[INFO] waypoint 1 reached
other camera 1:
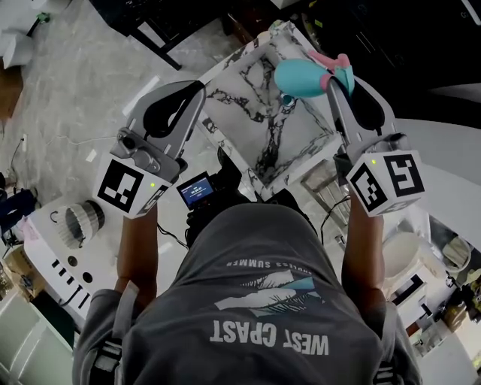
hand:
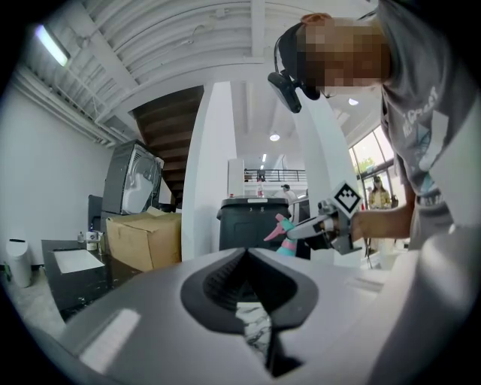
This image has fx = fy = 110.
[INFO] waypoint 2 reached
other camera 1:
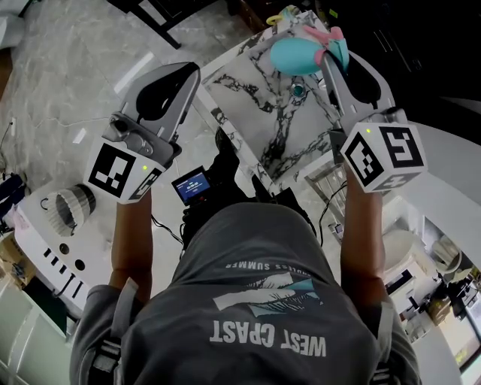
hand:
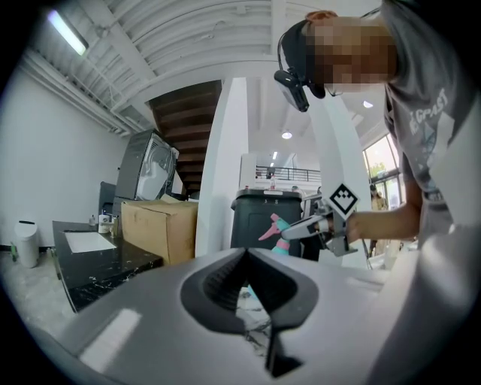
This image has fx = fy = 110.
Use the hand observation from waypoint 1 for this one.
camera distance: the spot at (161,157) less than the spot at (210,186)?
Nope
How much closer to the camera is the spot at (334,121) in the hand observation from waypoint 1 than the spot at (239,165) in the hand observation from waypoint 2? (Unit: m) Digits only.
1.386
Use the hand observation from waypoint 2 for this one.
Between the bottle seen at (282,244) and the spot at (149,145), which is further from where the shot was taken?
spot at (149,145)
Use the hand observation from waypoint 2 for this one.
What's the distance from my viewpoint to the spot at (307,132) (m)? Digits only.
5.461
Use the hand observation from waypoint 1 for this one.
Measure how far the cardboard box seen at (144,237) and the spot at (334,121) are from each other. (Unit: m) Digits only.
1.316
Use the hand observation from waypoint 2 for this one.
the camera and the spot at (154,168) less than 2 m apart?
Yep
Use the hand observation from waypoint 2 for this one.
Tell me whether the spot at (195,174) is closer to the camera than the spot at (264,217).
Nope
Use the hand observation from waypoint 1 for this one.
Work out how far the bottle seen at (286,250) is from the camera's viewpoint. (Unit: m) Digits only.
0.241
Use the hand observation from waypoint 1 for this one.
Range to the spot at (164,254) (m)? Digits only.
0.536
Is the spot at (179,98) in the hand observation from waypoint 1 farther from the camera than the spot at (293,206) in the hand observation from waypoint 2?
Yep
